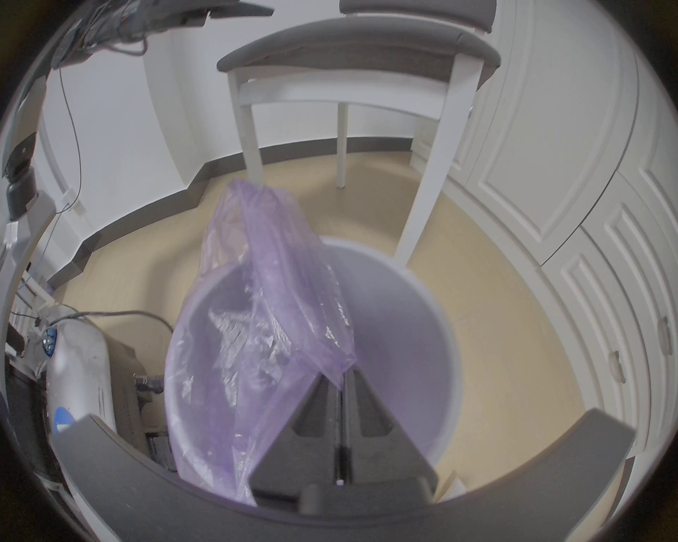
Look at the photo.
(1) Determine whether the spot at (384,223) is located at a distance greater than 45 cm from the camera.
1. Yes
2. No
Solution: 1
